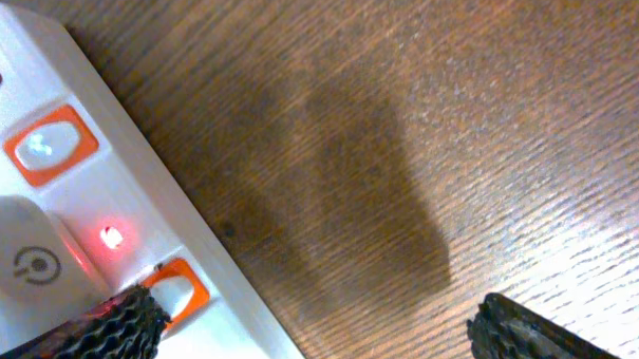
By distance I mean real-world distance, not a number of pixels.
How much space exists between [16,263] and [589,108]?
14.9cm

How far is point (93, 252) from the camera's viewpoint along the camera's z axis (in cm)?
9.5

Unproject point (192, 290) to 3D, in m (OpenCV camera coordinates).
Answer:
(-0.037, 0.032, 0.098)

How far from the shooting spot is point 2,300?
6.7cm

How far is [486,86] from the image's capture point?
0.100 meters

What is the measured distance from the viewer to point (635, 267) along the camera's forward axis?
0.102 m

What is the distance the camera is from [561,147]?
10.0cm

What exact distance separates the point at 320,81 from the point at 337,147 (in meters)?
0.021

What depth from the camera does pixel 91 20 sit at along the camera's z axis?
0.113 m

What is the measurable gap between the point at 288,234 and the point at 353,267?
0.080 feet

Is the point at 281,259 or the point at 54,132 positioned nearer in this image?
the point at 54,132

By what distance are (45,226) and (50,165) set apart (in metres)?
0.021

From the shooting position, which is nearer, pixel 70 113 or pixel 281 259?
pixel 70 113

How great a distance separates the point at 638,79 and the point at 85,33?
17.0 centimetres

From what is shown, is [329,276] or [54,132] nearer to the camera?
[54,132]

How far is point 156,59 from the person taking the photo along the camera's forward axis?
11.3cm

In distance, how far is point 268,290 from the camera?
12.0 cm

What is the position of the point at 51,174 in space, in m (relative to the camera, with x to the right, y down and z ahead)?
(-0.075, -0.001, 0.095)

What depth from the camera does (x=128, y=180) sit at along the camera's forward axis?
0.320 feet

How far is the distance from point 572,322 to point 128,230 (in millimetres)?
139

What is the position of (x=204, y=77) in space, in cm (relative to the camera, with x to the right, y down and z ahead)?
(-3.7, -3.3, 11.1)
